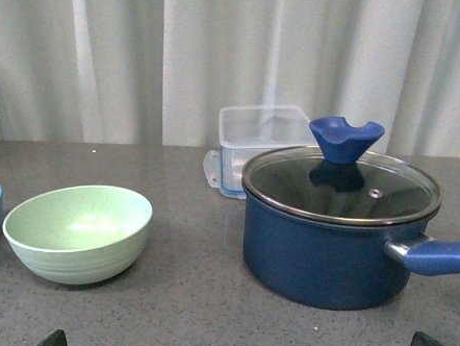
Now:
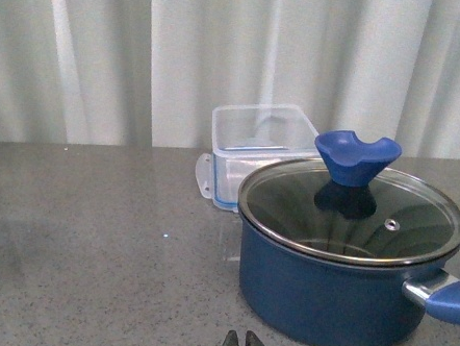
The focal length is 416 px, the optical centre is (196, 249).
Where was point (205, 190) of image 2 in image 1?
[212, 180]
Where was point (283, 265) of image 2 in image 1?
[281, 229]
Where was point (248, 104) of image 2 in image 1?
[252, 105]
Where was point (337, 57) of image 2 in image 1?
[335, 62]
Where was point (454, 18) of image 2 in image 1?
[442, 26]
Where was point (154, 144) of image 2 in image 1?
[164, 143]
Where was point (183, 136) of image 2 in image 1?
[192, 135]
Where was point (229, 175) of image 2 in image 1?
[234, 164]
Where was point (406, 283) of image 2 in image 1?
[388, 243]
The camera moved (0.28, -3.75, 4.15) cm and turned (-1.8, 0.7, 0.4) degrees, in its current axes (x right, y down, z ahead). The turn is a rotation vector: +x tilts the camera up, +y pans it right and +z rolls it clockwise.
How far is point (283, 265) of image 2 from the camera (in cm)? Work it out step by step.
Match in image 1: (281, 229)
Lens distortion: small
With the camera's turn undone = (281, 229) rotated by (1.8, -0.7, -0.4) degrees = (276, 215)
Disparity in y = 215 - 265 = -50 px
Pixels from centre = 215 - 249 = -34 px
Depth = (focal length * move down - pixels from centre * move ahead) / disparity = (416 * (-3.75) - (-34) * 4.15) / (-50) = (-1560 - (-141.1)) / (-50) = -1418.9 / (-50) = 28.4 cm
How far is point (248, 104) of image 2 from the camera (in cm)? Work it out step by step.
Match in image 1: (252, 105)
Lens distortion: small
With the camera's turn undone = (252, 105) rotated by (1.8, -0.7, -0.4) degrees = (246, 90)
Disparity in y = 90 - 104 = -14 px
Pixels from centre = 90 - 249 = -159 px
Depth = (focal length * move down - pixels from centre * move ahead) / disparity = (416 * (-3.75) - (-159) * 4.15) / (-14) = (-1560 - (-659.85)) / (-14) = -900.15 / (-14) = 64.3 cm
